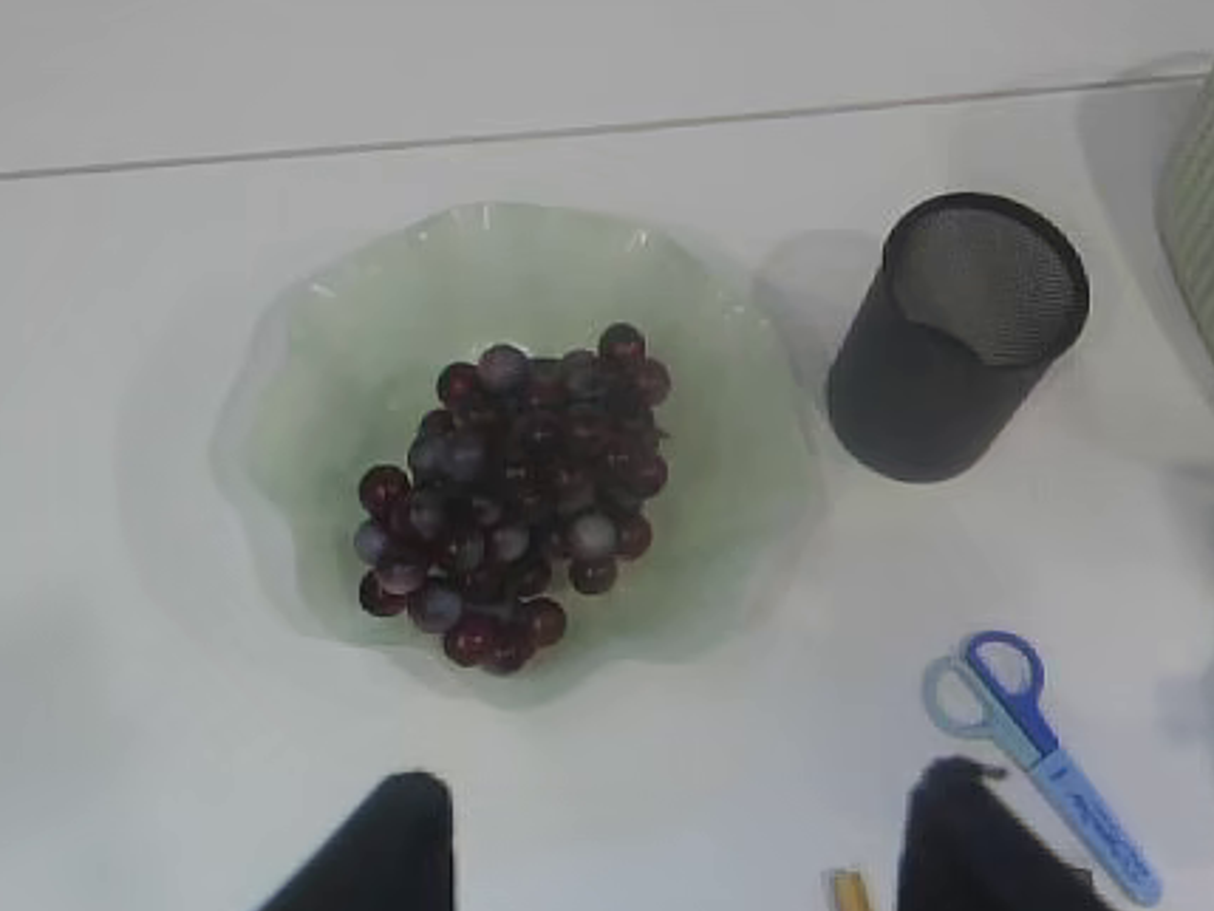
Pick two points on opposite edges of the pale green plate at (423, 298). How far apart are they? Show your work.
Actual size ≈ 21.4 cm
Edge pixels: (287, 527), (789, 360)
Apparent size = √((789 − 287)² + (527 − 360)²) = 529 px
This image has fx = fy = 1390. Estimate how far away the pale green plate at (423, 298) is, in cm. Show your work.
Depth = focal length × actual size ÷ apparent size = 1390 × 21.4 ÷ 529 = 56.2 cm
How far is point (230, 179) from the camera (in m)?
0.646
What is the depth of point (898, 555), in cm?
60.8
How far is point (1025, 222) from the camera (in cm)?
56.7
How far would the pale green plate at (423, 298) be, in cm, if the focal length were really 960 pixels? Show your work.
Depth = focal length × actual size ÷ apparent size = 960 × 21.4 ÷ 529 = 38.8 cm
